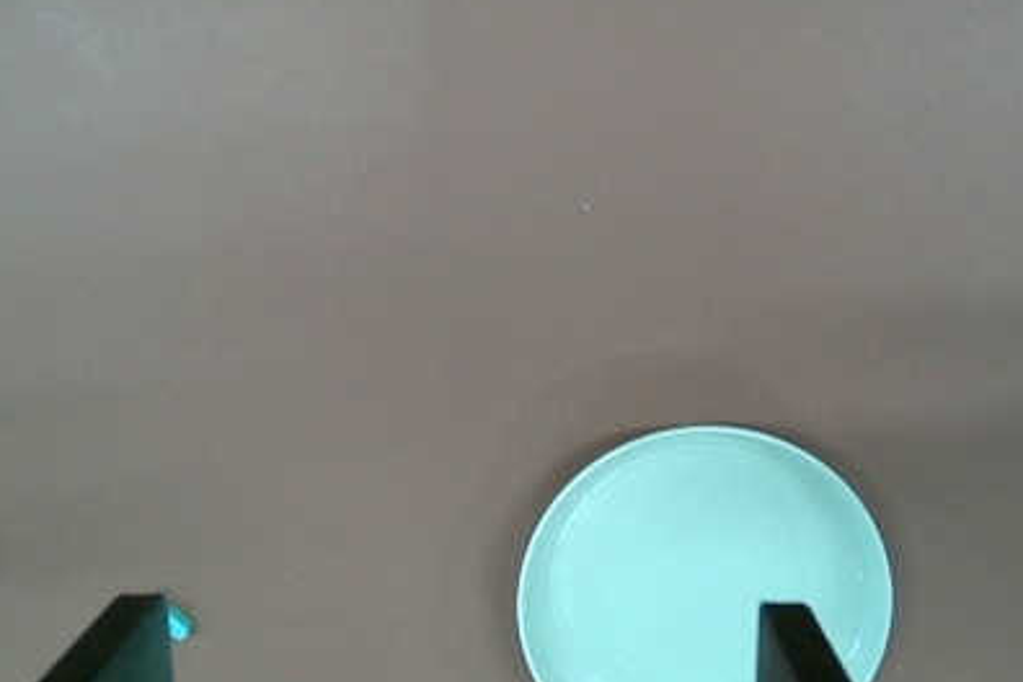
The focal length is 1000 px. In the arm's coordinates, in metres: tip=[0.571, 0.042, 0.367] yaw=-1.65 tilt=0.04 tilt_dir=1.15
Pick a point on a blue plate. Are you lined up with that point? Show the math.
Blue plate: pixel (696, 525)
Going straight down, the gripper lands at: (535, 299)
Gap right in the image ≈ 0.085 m
Gap up in the image ≈ -0.126 m
Image right, in the arm's axes = (cos(yaw), sin(yaw)) = (cos(-1.65), sin(-1.65)) = (-0.079, -0.997)
Image up, in the arm's axes = (-sin(yaw), cos(yaw)) = (0.997, -0.079)
Move = gap right × image right + gap up × image up = 0.085 × (-0.079, -0.997) + (-0.126) × (0.997, -0.079) = (-0.132, -0.075) m
Target = tip + move = (0.571, 0.042) + (-0.132, -0.075) = (0.439, -0.033) m
Distance to move = √((-0.132)² + (-0.075)²) = 0.152 m
Lined up (within 0.02 m)? 0.152 ≥ 0.02, so no
